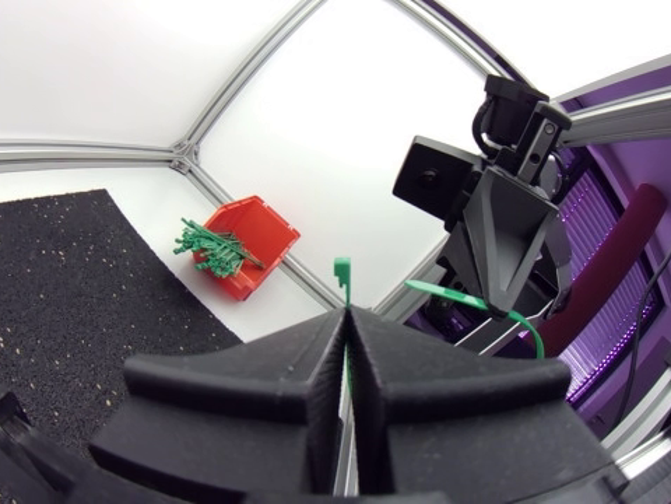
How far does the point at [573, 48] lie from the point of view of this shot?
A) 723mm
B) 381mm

B

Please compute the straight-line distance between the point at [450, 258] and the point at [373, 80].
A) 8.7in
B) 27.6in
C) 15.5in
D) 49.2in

B

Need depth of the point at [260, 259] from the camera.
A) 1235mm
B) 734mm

B

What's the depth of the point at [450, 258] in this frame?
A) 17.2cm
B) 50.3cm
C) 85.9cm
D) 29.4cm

A

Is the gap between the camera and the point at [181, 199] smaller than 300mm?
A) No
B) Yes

A

